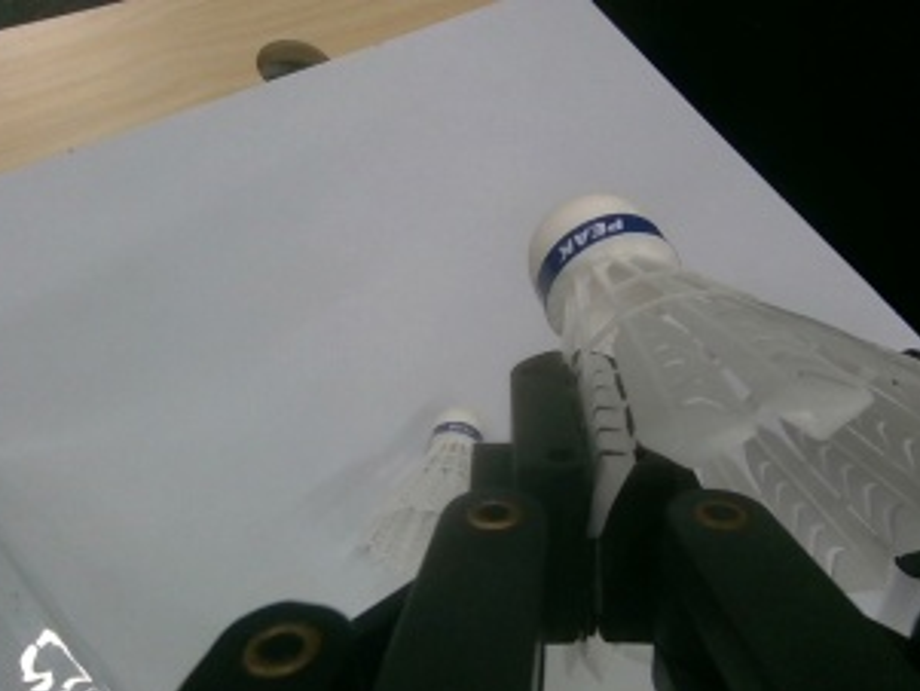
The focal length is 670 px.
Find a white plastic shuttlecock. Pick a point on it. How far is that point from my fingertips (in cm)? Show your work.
Where the fingertips would meet: at (561, 410), depth ~ 11.4 cm
White plastic shuttlecock: at (435, 481), depth ~ 32.3 cm
Forward = object depth - fingertip depth = 32.3 - 11.4 = 20.9 cm
Right of the fingertips ~ -4.4 cm
Down from the fingertips ~ 4.8 cm
Total distance = sqrt(forward**2 + right**2 + down**2) = sqrt(20.9**2 + (-4.4)**2 + 4.8**2) = 21.9 cm
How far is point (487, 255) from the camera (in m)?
0.399
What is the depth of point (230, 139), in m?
0.368
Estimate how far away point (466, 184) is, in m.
0.415
